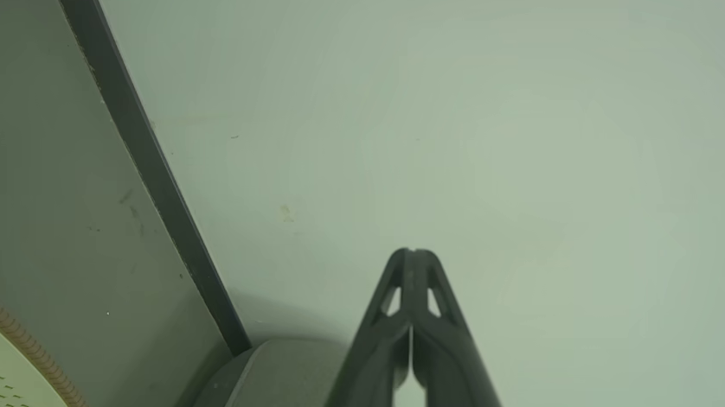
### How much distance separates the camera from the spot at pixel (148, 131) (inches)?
25.1 in.

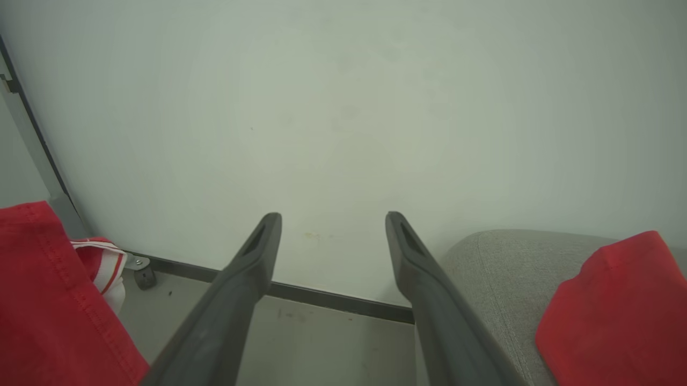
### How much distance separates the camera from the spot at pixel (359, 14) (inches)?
13.7 in.

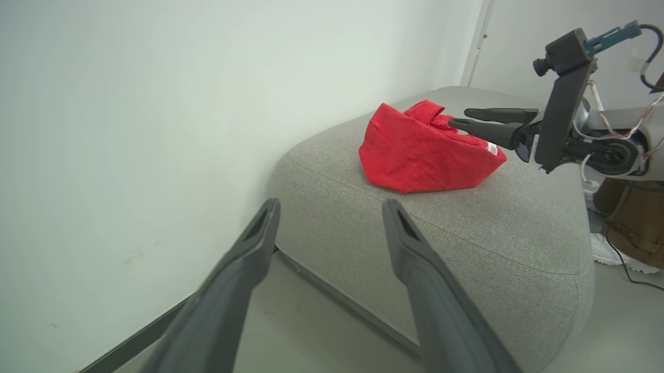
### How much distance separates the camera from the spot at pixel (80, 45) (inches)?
10.7 in.

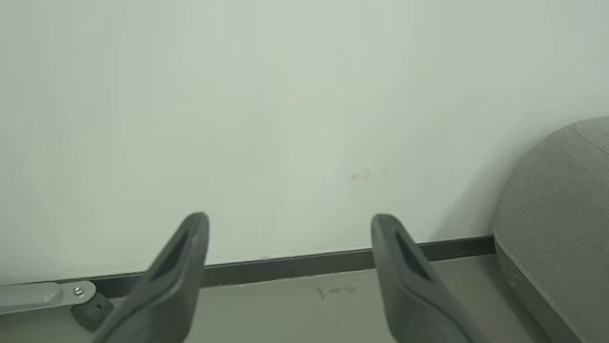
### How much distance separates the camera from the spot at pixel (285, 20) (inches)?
20.0 in.

